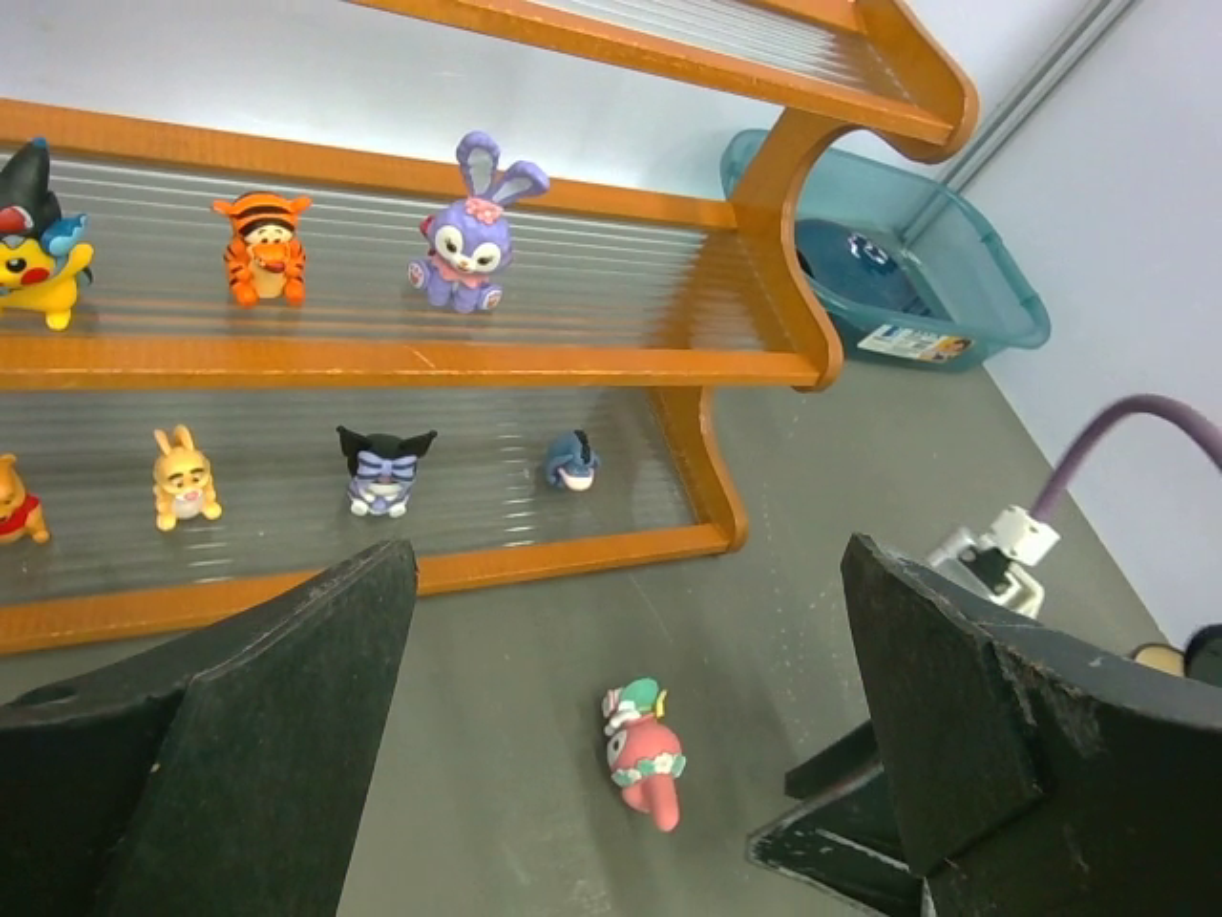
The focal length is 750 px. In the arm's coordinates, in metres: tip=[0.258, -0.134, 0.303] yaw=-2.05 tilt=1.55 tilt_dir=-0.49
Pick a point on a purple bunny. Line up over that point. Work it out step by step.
Purple bunny: pixel (468, 234)
Going straight down, the gripper lands at: (392, 843)
Offset right in the picture ≈ -0.040 m (measured parallel to the ground, though from here the point appears right of the landing spot)
Offset up in the picture ≈ 0.193 m
Picture right, in the arm's axes = (cos(yaw), sin(yaw)) = (cos(-2.05), sin(-2.05)) = (-0.461, -0.887)
Picture up, in the arm's axes = (-sin(yaw), cos(yaw)) = (0.887, -0.461)
Move = offset right * picture right + offset up * picture up = -0.040 * (-0.461, -0.887) + 0.193 * (0.887, -0.461) = (0.190, -0.053) m
Goal = tip + move = (0.258, -0.134) + (0.190, -0.053) = (0.448, -0.187) m
Distance to move = sqrt(0.190^2 + (-0.053)^2) = 0.197 m
Already lined up (within 0.02 m)? 0.197 >= 0.02, so no
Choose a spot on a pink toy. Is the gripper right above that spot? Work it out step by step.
Pink toy: pixel (646, 759)
Going straight down, the gripper lands at: (392, 843)
Offset right in the picture ≈ 0.116 m
Offset up in the picture ≈ 0.043 m
Picture right, in the arm's axes = (cos(yaw), sin(yaw)) = (cos(-2.05), sin(-2.05)) = (-0.461, -0.887)
Picture up, in the arm's axes = (-sin(yaw), cos(yaw)) = (0.887, -0.461)
Move = offset right * picture right + offset up * picture up = 0.116 * (-0.461, -0.887) + 0.043 * (0.887, -0.461) = (-0.015, -0.123) m
Goal = tip + move = (0.258, -0.134) + (-0.015, -0.123) = (0.243, -0.257) m
Distance to move = sqrt((-0.015)^2 + (-0.123)^2) = 0.124 m
Lined up (within 0.02 m)? 0.124 >= 0.02, so no
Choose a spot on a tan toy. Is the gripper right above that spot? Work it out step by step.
Tan toy: pixel (184, 491)
Going straight down, the gripper lands at: (392, 843)
Offset right in the picture ≈ -0.135 m
Offset up in the picture ≈ 0.134 m
Picture right, in the arm's axes = (cos(yaw), sin(yaw)) = (cos(-2.05), sin(-2.05)) = (-0.461, -0.887)
Picture up, in the arm's axes = (-sin(yaw), cos(yaw)) = (0.887, -0.461)
Move = offset right * picture right + offset up * picture up = -0.135 * (-0.461, -0.887) + 0.134 * (0.887, -0.461) = (0.181, 0.058) m
Goal = tip + move = (0.258, -0.134) + (0.181, 0.058) = (0.439, -0.076) m
Distance to move = sqrt(0.181^2 + 0.058^2) = 0.190 m
Lined up (within 0.02 m)? 0.190 >= 0.02, so no
